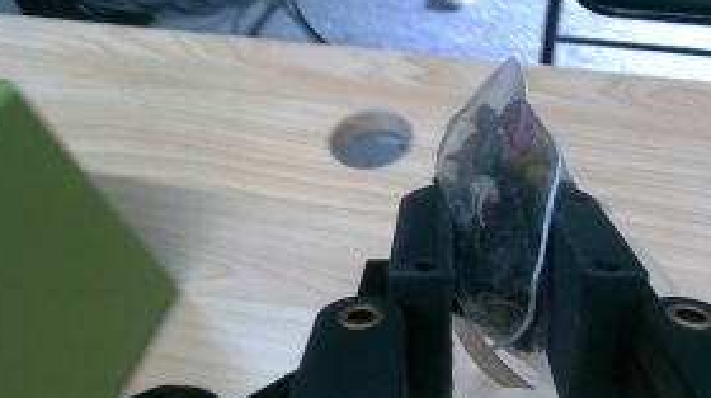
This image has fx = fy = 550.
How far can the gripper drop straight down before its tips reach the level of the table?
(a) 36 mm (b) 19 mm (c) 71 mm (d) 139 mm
d
